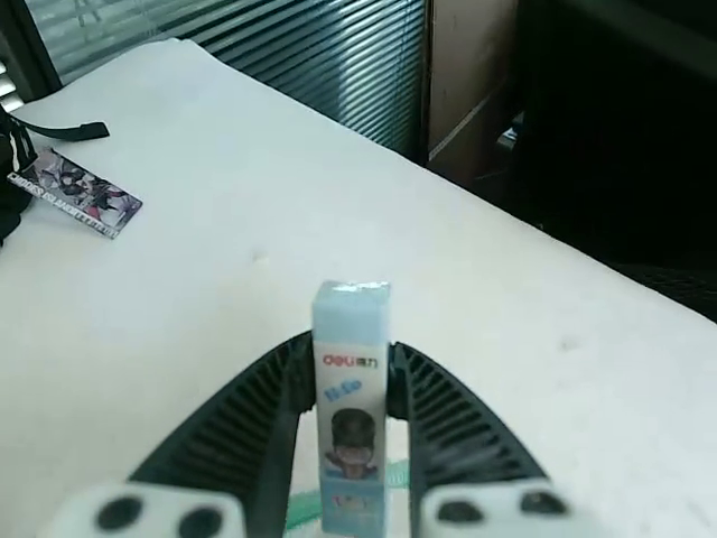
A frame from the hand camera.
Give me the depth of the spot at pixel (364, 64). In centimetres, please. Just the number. 104.0
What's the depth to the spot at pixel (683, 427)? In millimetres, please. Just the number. 388
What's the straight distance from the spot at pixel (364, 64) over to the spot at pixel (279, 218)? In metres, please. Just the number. 0.676
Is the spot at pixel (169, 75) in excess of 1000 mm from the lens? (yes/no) no
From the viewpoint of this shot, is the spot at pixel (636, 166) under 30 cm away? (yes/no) no
